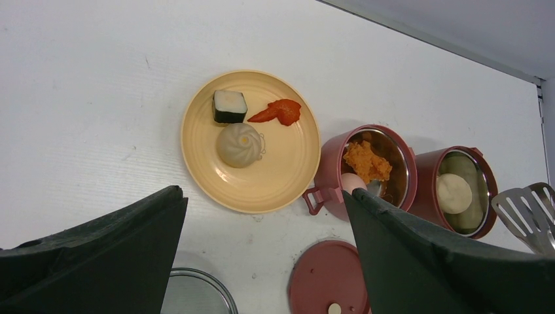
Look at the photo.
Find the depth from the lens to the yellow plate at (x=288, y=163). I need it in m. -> 0.423 m
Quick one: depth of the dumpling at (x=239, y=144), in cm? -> 36.4 cm
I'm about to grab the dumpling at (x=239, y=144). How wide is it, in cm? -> 6.0 cm
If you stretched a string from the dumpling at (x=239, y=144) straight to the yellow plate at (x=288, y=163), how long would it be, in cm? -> 9.1 cm
